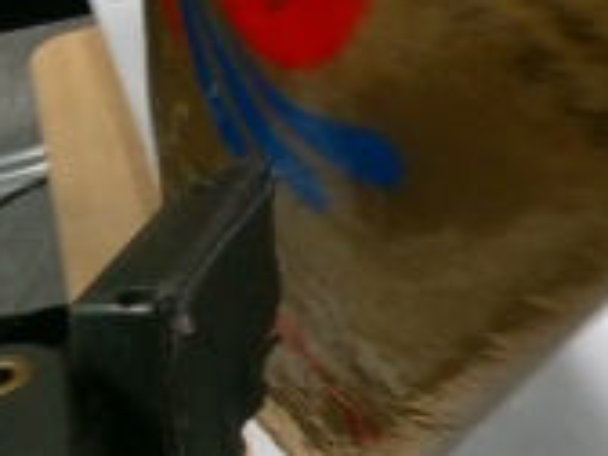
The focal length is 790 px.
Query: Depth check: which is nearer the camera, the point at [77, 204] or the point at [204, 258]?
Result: the point at [204, 258]
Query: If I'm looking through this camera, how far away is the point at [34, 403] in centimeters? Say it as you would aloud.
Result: seven centimetres
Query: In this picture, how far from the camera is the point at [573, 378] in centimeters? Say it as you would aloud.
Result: thirty centimetres
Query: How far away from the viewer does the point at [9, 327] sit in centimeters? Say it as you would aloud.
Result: fifty centimetres
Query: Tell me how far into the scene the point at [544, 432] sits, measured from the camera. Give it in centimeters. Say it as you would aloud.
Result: twenty-eight centimetres
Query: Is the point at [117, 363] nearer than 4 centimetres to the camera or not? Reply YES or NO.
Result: NO
